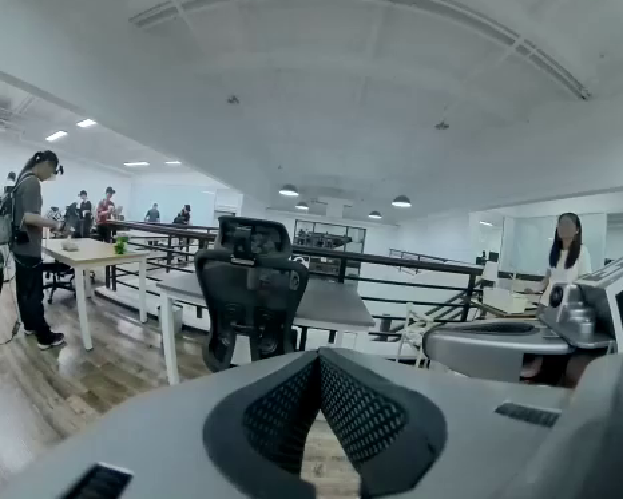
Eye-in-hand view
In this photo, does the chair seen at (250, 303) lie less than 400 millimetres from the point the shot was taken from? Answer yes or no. no
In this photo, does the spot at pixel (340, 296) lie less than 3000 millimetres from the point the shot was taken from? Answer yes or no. yes
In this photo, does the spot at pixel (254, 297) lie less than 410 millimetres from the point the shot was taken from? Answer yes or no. no
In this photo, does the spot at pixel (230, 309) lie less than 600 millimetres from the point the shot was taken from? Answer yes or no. no
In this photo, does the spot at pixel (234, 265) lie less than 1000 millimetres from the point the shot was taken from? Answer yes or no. yes
